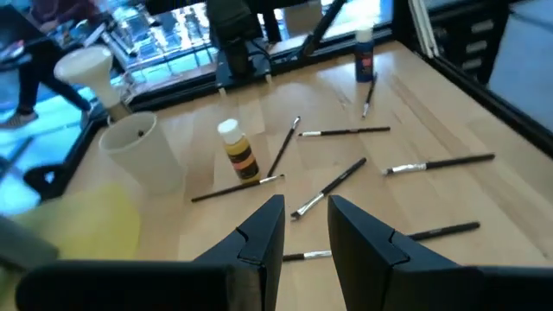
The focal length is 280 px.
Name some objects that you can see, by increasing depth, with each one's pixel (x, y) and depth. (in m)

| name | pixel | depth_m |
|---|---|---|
| gray cylindrical object | [20, 248] | 0.354 |
| white plastic cup | [136, 142] | 0.363 |
| yellow paint bottle | [237, 147] | 0.369 |
| yellow sheet | [101, 223] | 0.415 |
| white funnel-shaped object | [91, 66] | 0.466 |
| dark blue paint bottle | [364, 49] | 0.490 |

